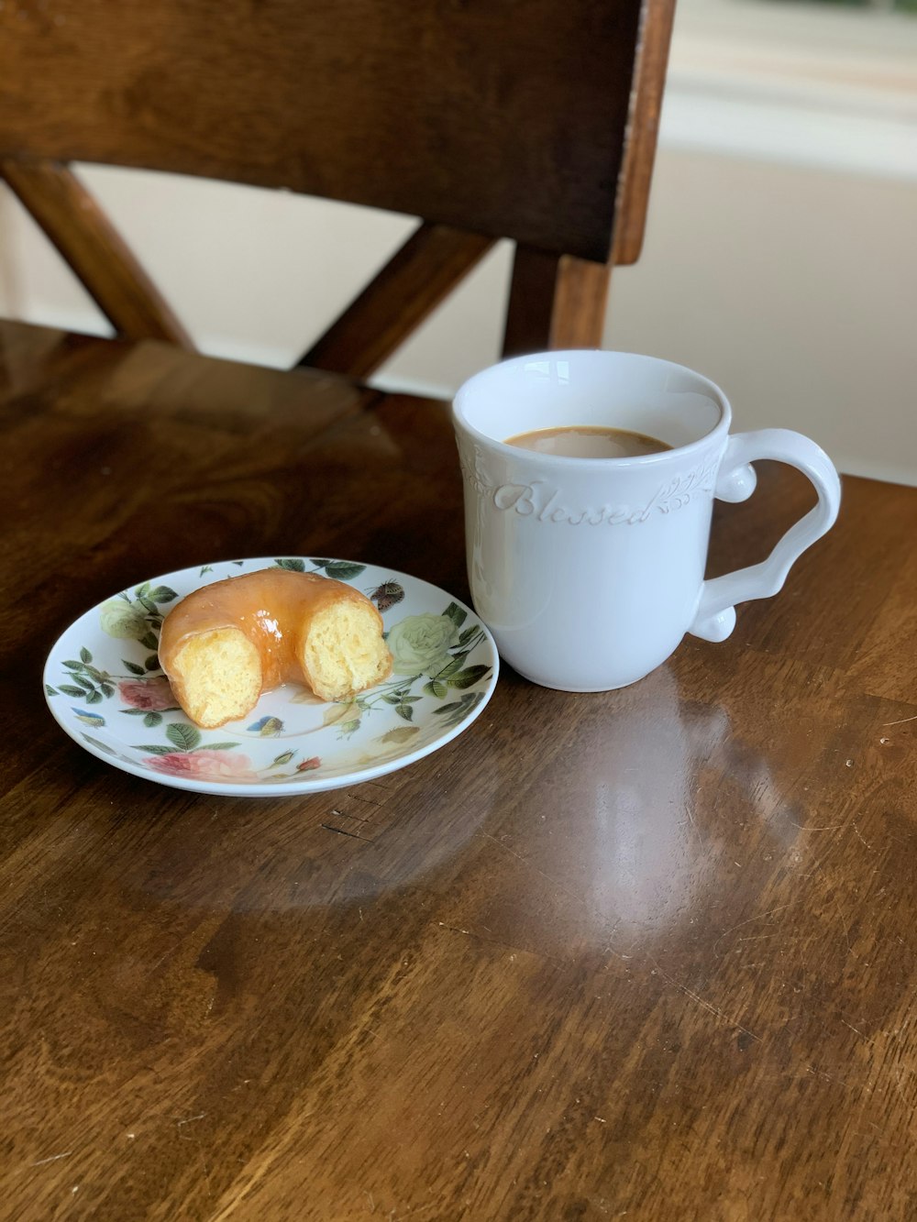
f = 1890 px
To fit around the white ceramic mug, the fingers should spread 0.112 meters.
Relative to the camera, the white ceramic mug sits at a depth of 0.624 meters.
In this image, the depth of the floral saucer is roughly 0.636 meters.
